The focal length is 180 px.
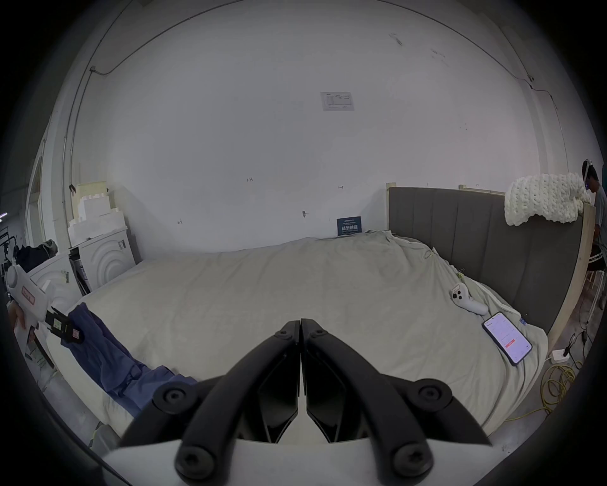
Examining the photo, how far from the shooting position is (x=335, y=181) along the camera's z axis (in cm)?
116.2

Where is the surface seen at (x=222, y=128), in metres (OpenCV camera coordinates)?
(-0.577, -0.807, 1.019)

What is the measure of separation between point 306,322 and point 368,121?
1.387 metres

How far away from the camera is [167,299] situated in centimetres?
58.3

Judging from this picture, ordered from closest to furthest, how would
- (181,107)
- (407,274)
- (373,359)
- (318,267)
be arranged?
(373,359) < (407,274) < (318,267) < (181,107)

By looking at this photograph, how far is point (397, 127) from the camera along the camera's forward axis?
104.3cm

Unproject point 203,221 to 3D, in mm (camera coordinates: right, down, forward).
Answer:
(-754, -163, 1207)

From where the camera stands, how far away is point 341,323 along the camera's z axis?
1.409ft

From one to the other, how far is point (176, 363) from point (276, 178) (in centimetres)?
112.2

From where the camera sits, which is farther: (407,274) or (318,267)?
(318,267)

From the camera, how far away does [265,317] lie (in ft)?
1.593

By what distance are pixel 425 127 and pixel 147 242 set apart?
2585mm

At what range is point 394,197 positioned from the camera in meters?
1.009

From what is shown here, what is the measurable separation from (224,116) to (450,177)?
1.855 metres

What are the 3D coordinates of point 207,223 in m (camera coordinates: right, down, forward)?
(-0.714, -0.148, 1.213)

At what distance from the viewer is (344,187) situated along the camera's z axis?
117.5 centimetres

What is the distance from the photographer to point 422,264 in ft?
1.964

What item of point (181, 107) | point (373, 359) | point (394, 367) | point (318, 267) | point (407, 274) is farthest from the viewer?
point (181, 107)

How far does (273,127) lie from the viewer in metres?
1.040

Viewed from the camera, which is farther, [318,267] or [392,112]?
[392,112]

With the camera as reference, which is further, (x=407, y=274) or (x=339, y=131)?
(x=339, y=131)

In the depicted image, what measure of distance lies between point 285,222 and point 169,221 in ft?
3.160

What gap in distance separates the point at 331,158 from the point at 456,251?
3.059ft
